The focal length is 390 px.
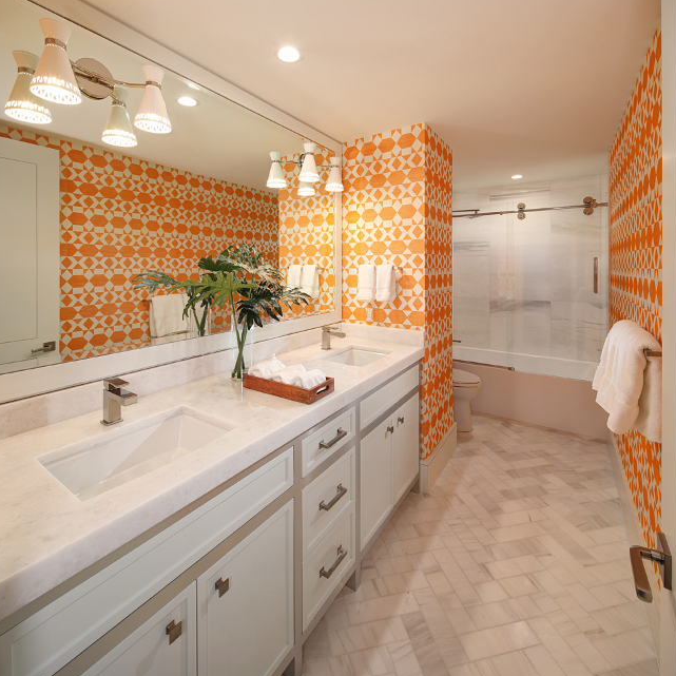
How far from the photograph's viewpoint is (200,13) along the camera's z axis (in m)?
1.39

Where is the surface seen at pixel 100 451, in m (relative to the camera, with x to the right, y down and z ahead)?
(-0.72, 0.35, 1.18)

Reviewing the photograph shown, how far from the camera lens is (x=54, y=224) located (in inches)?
49.9

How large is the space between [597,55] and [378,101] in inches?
39.2

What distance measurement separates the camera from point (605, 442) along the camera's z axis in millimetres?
3242

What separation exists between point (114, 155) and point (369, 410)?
1465 millimetres

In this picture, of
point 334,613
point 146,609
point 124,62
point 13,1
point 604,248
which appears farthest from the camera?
point 604,248

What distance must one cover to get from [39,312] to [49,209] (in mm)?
334

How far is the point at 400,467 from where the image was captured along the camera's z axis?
7.34ft

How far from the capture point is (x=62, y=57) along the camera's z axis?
1.13 m

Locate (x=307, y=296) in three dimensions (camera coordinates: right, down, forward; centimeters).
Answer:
(-19, -26, 244)

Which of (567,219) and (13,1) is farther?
(567,219)

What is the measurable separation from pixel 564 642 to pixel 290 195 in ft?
8.23

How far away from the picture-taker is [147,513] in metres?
0.84

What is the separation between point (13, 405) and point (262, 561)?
0.90 m

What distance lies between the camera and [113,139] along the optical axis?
1.41 m

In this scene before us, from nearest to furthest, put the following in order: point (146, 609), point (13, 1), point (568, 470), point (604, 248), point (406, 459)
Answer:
1. point (146, 609)
2. point (13, 1)
3. point (406, 459)
4. point (568, 470)
5. point (604, 248)

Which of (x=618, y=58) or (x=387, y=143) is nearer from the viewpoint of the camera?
(x=618, y=58)

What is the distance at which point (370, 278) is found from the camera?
2.59 metres

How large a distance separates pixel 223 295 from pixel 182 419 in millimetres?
559

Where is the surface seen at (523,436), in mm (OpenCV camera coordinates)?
(1628, 860, 3429)

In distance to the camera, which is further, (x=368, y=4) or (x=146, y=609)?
(x=368, y=4)

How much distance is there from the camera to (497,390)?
3804 mm
